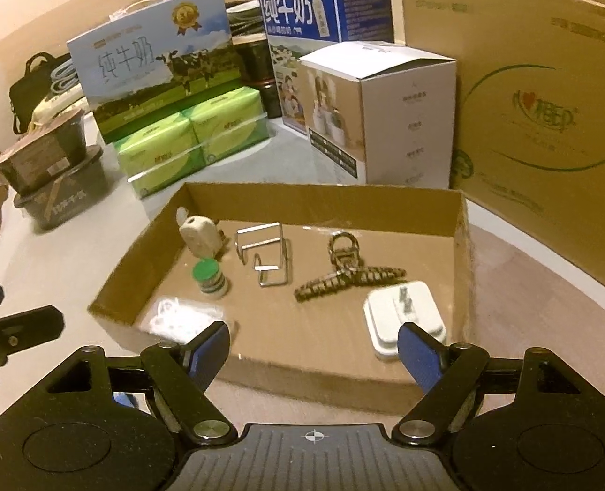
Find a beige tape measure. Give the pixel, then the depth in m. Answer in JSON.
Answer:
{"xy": [200, 235], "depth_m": 0.375}

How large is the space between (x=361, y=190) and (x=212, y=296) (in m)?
0.192

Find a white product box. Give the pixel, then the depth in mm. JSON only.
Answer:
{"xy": [381, 112], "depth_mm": 310}

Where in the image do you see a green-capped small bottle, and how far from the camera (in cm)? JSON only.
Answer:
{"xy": [209, 278], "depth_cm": 34.3}

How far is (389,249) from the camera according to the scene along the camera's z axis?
37.2cm

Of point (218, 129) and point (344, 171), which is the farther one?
point (218, 129)

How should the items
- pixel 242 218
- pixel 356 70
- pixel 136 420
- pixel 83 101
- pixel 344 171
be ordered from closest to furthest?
pixel 136 420, pixel 356 70, pixel 344 171, pixel 242 218, pixel 83 101

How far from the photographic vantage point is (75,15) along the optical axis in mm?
1049

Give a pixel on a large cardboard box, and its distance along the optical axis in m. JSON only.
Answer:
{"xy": [563, 107], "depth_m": 0.238}

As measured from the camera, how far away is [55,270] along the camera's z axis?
0.448 meters

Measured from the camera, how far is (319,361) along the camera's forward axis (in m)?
0.293

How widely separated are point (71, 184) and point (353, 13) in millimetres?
530

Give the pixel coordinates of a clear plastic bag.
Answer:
(184,316)

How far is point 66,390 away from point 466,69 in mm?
407

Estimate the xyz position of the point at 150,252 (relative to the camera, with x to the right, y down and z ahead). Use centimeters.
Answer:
(-17.3, 0.8, 37.5)

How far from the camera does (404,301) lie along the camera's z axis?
283 mm

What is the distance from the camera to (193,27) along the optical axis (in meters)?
0.480

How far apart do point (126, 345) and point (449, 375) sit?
326mm

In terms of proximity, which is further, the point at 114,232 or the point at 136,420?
the point at 114,232

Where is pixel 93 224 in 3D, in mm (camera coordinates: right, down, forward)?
(-355, -35, 519)

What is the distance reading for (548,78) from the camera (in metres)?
0.236

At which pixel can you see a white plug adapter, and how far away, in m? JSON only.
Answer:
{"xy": [404, 311], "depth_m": 0.276}

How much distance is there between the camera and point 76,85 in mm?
919
